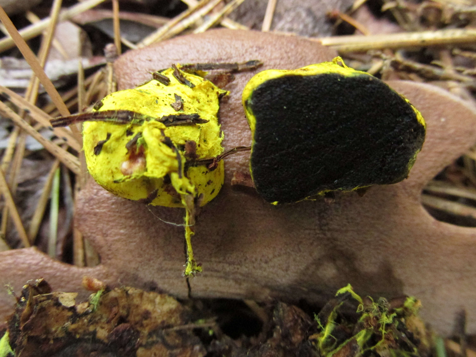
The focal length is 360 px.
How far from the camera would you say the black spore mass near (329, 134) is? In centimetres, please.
The camera is 4.7 cm from the black spore mass near (329, 134).
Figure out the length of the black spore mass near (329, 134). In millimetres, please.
I'd put the black spore mass near (329, 134) at 22 mm.
